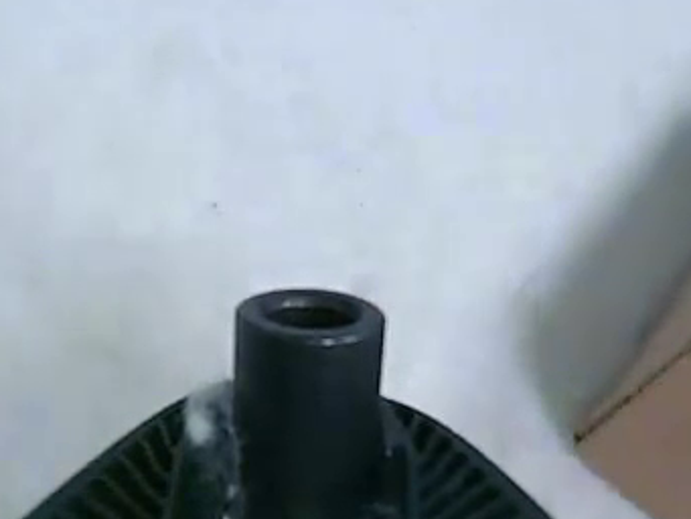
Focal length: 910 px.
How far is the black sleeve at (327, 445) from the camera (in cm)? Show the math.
Physical size ≈ 2.0 cm
Edge pixels: (238, 445), (386, 445)
Apparent size = 386 − 238 = 148 px
Distance from the camera = focal length × physical size ÷ apparent size = 910 × 2.0 ÷ 148 = 12.3 cm
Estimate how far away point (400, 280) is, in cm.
21.7
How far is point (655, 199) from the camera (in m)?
0.24
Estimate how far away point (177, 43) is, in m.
0.24
